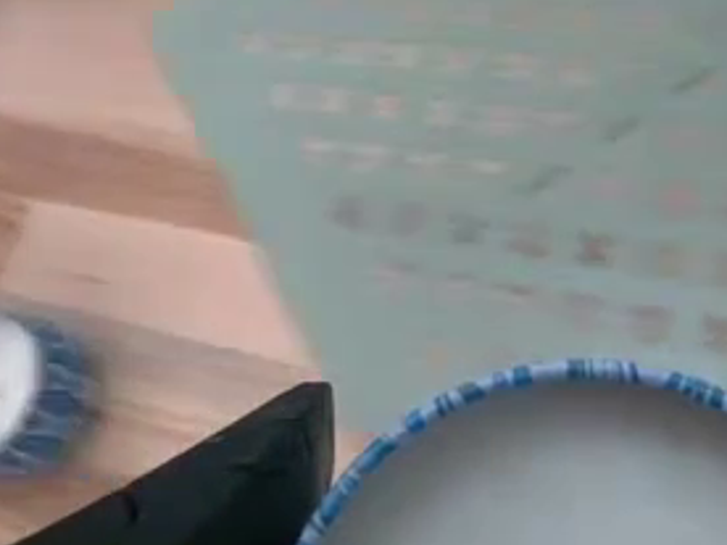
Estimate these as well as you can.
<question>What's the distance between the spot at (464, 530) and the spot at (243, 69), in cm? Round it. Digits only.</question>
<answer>11</answer>
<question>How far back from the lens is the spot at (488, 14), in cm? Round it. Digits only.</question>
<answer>15</answer>
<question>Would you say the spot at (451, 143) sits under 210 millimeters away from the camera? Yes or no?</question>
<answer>Yes.</answer>
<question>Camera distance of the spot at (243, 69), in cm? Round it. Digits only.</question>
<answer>17</answer>
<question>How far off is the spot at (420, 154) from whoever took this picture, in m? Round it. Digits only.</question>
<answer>0.15</answer>
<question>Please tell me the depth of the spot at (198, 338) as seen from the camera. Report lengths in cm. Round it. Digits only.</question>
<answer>34</answer>
